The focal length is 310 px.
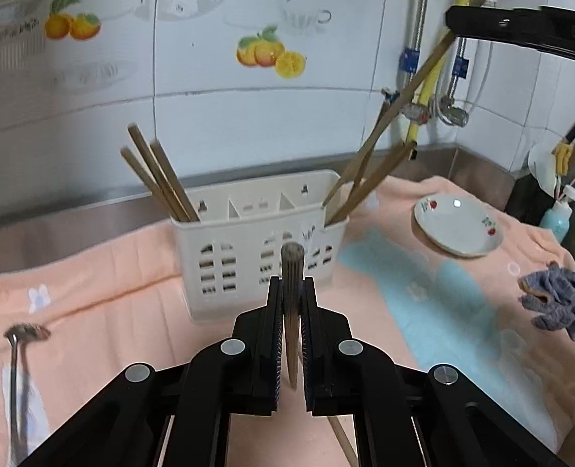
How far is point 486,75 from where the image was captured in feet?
1.59

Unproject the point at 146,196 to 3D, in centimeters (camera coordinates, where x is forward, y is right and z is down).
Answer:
(33.6, -16.7, -4.2)

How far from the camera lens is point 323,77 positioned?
15.37 inches

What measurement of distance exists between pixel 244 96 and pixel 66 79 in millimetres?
219

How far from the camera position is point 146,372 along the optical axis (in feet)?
0.22

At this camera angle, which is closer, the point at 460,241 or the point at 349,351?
the point at 349,351

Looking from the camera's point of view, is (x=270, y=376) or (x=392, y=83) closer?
(x=270, y=376)

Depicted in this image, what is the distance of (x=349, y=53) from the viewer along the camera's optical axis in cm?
38.4

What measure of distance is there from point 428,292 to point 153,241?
377mm

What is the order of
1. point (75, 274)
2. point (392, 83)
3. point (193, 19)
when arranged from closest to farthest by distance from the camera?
1. point (193, 19)
2. point (75, 274)
3. point (392, 83)

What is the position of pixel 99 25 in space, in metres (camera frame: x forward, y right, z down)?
(0.218, -0.196, -0.208)

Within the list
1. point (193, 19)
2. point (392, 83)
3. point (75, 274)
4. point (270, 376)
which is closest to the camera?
point (270, 376)

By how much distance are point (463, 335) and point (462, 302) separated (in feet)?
0.21

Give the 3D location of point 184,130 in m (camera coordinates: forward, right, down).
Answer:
(0.342, -0.125, -0.122)

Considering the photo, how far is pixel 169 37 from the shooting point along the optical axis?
26.6cm

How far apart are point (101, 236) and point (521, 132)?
0.77m

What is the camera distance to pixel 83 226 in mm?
309

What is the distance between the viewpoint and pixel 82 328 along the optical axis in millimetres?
290

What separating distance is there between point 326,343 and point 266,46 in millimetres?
356

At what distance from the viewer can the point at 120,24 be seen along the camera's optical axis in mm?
230

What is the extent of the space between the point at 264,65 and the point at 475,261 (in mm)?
454

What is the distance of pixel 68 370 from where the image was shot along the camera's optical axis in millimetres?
245
